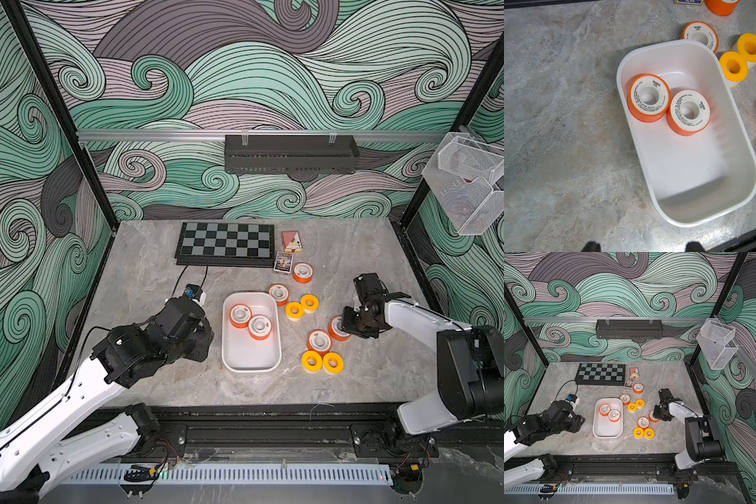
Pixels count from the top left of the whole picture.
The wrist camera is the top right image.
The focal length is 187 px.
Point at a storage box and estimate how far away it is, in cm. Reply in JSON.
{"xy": [685, 172], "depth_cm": 31.3}
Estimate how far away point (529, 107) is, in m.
0.297
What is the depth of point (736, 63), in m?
0.349
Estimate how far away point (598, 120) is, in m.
0.309
